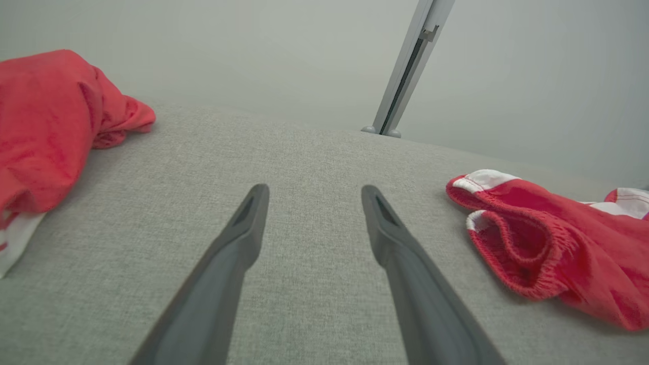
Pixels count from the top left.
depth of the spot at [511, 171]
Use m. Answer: 0.353
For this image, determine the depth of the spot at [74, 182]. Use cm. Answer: 17.3
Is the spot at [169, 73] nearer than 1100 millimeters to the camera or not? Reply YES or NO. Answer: YES.
